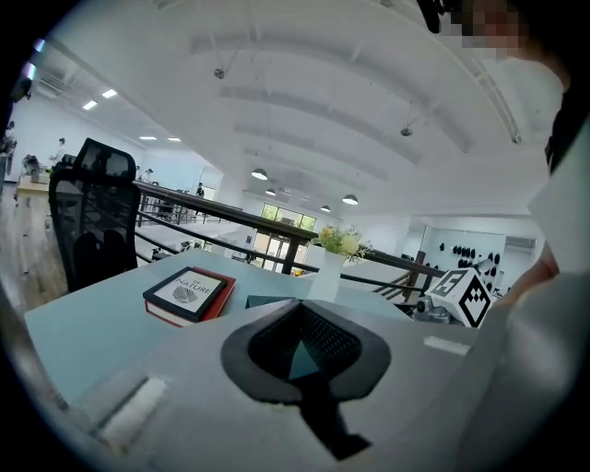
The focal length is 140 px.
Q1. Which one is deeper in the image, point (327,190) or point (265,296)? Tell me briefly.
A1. Point (327,190) is further away.

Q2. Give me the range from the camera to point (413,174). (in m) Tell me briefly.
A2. Estimated at 3.41 m.

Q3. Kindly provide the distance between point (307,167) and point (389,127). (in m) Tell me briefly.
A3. Looks like 3.28 m.

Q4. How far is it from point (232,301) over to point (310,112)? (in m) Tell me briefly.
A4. Approximately 3.84 m.

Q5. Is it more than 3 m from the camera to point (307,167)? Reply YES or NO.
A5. YES

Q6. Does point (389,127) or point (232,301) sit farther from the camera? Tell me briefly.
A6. Point (389,127) is more distant.

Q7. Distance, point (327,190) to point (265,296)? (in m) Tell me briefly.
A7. roughly 6.25 m

